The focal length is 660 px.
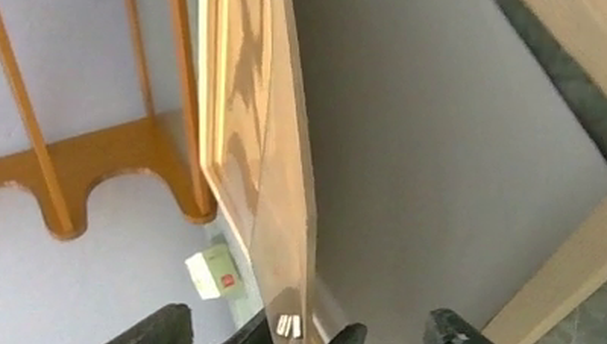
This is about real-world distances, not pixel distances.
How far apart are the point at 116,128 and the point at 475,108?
2.008ft

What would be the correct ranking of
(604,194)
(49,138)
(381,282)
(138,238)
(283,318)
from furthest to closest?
1. (138,238)
2. (49,138)
3. (381,282)
4. (283,318)
5. (604,194)

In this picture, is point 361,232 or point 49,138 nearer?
point 361,232

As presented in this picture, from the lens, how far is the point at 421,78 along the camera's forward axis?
0.300 metres

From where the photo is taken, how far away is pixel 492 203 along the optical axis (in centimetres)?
27.8

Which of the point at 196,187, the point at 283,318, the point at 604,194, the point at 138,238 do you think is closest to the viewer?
the point at 604,194

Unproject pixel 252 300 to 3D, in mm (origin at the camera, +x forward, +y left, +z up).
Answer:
(779, 60, -154)

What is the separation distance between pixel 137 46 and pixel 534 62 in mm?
605

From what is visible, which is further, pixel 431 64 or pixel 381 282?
pixel 381 282

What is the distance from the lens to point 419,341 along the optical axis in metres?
0.383

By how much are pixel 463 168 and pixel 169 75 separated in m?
0.475

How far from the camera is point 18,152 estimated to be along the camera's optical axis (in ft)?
2.584

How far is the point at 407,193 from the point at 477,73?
9.6 centimetres

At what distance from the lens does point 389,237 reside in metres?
0.381

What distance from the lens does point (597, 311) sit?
0.781 feet

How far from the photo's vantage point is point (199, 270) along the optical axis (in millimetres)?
782

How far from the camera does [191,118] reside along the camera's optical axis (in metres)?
0.630

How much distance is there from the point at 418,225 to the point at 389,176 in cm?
3.2

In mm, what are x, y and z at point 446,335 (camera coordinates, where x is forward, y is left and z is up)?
(118, -26, -30)

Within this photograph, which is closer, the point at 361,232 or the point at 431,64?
the point at 431,64

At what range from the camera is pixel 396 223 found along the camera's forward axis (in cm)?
36.8

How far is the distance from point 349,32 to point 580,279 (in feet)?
0.585

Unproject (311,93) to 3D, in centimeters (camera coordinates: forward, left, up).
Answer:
(42.2, -0.6, 4.9)
